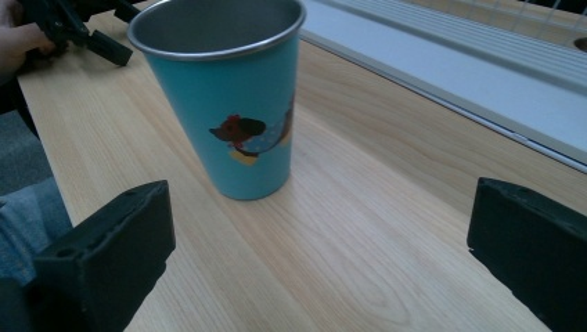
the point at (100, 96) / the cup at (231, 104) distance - 241 mm
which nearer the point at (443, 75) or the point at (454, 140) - The point at (454, 140)
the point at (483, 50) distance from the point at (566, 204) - 182 mm
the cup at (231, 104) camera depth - 144 mm
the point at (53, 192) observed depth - 327 mm
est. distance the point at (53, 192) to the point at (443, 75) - 422 mm
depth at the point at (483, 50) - 308 mm
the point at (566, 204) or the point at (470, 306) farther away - The point at (566, 204)
